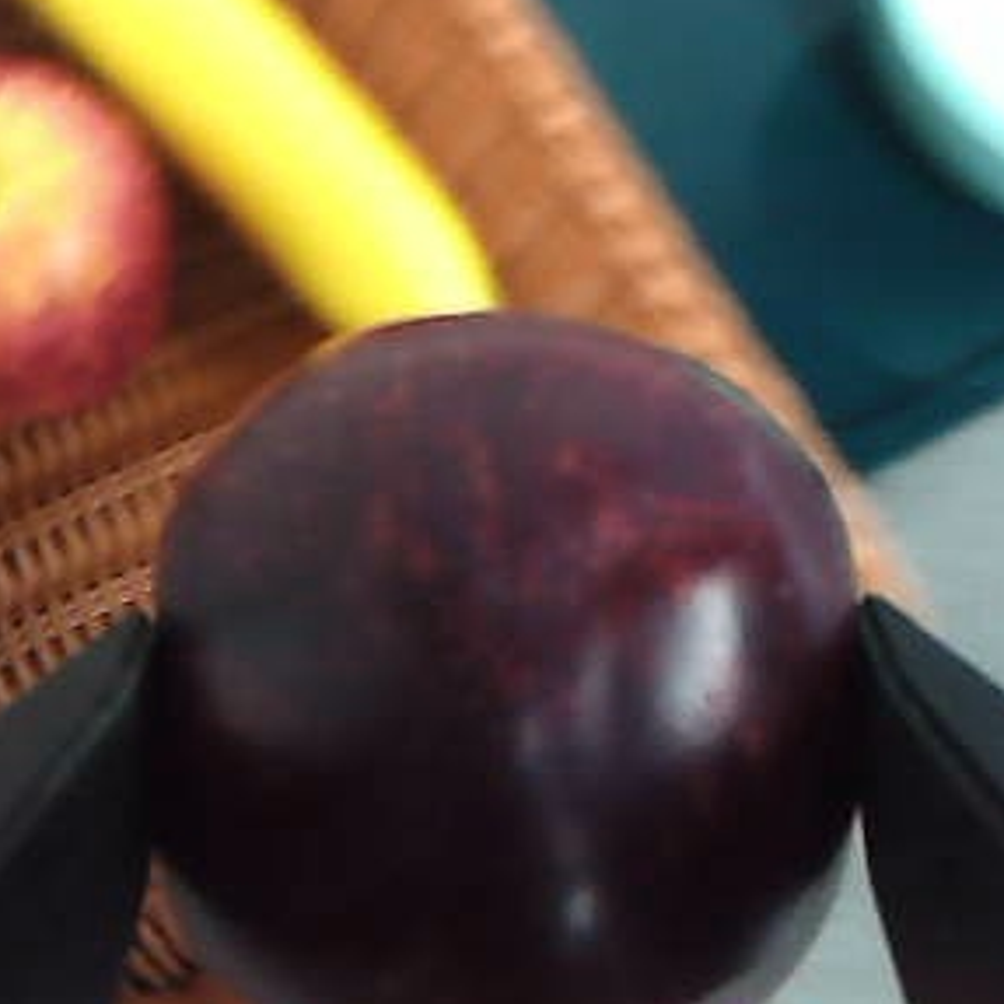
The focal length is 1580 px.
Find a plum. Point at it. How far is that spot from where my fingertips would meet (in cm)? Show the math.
Where the fingertips would meet: pixel (525, 653), depth ≈ 12.3 cm
Plum: pixel (505, 690), depth ≈ 9.7 cm
Forward = object depth - fingertip depth = 9.7 - 12.3 = -2.6 cm
Right of the fingertips ≈ -0.1 cm
Down from the fingertips ≈ -0.4 cm
Distance = √(forward² + right² + down²) = √((-2.6)² + (-0.1)² + (-0.4)²) = 2.6 cm
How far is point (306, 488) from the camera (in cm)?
10.7
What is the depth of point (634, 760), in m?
0.097
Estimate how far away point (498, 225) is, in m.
0.338
